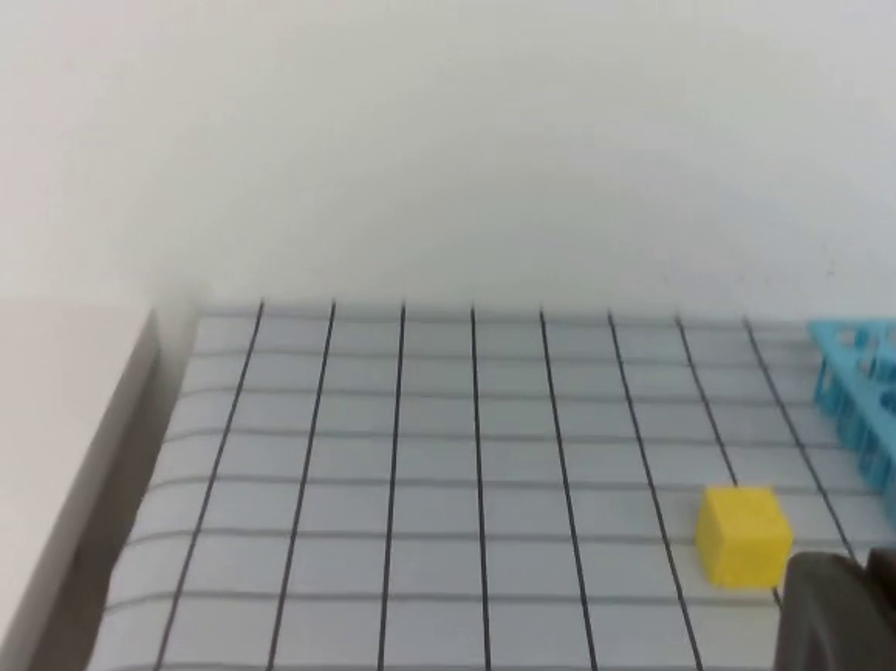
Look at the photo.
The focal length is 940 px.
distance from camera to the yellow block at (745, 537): 49 cm
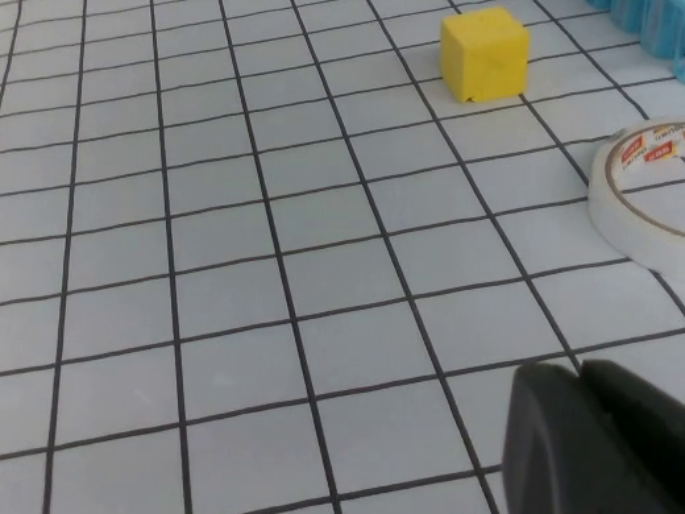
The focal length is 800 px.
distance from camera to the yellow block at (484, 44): 44 cm
